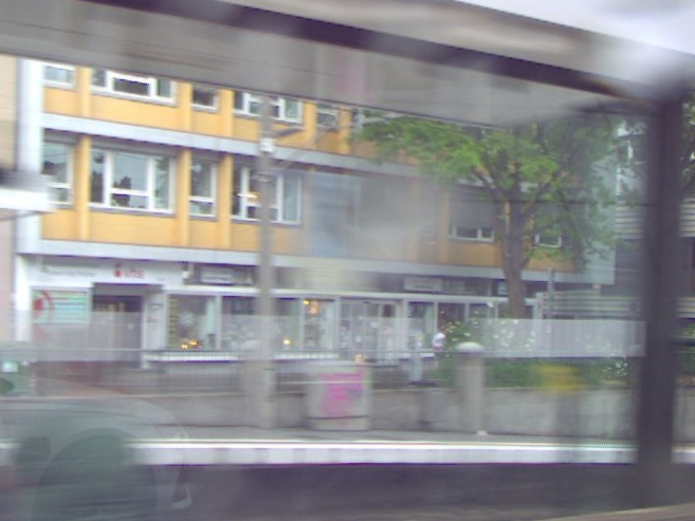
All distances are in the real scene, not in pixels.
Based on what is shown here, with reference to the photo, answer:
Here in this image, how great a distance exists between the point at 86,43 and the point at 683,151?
2.68m

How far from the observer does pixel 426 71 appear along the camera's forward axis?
409 centimetres

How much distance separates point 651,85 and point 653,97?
0.07 m

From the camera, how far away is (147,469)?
3425 millimetres

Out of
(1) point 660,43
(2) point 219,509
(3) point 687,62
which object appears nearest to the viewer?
(1) point 660,43

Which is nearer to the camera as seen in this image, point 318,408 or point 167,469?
point 167,469

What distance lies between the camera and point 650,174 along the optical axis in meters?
4.86

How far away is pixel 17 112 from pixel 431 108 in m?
24.3

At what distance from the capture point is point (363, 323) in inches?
151

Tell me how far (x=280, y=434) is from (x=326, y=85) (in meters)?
9.40

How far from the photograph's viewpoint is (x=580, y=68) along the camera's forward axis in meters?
5.04

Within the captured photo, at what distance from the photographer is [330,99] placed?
583cm

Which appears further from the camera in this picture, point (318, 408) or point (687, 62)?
point (318, 408)

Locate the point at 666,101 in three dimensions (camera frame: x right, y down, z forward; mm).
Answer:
(1380, -663, 4891)

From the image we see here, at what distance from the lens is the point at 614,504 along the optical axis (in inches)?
175

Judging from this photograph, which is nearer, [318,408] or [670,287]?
[670,287]

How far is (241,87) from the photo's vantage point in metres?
5.36

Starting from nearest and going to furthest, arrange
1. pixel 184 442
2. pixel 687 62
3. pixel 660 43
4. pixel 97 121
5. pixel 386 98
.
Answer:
pixel 660 43 < pixel 687 62 < pixel 386 98 < pixel 184 442 < pixel 97 121

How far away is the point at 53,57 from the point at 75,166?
2544 cm

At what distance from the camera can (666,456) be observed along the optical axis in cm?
489

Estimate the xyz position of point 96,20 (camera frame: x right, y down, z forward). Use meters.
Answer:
(-0.80, -0.73, 3.26)

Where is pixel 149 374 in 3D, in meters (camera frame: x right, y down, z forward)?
(-0.66, 0.36, 3.37)

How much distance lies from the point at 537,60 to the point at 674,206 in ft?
3.10
